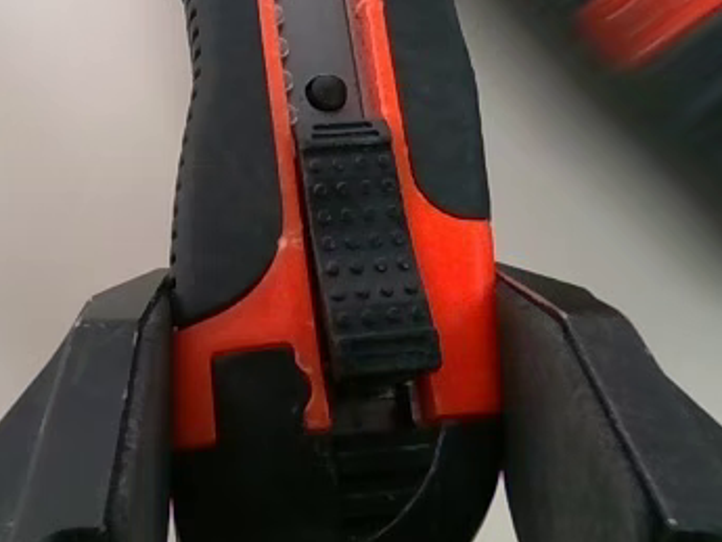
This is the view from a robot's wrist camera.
Q1. Find the distance between the knife located at <314, 65> and the camera. I need it in metres.
A1. Around 0.101 m

Q2. How far away from the viewer does the point at <331, 526> sit? I need it in metres.
A2. Around 0.087 m

Q3. Looking at this photo, what's the depth of the point at <178, 331>? I need it in metres.
A3. Around 0.087 m

